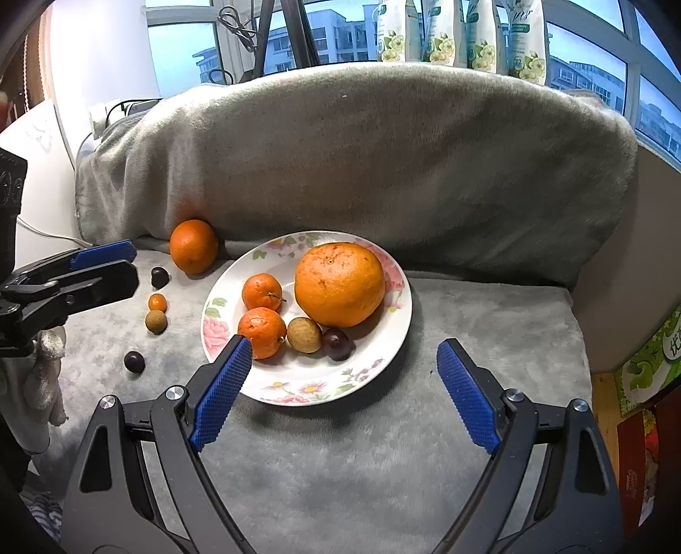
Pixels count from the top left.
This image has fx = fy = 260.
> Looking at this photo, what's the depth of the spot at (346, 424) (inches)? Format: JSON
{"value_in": 6.3}
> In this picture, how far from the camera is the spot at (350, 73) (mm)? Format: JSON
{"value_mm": 154}
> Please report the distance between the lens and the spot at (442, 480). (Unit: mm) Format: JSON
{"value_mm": 120}
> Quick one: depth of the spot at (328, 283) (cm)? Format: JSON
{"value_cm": 18.2}
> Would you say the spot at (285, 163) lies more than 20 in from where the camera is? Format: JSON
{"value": false}
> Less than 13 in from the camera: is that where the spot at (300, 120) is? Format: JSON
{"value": true}
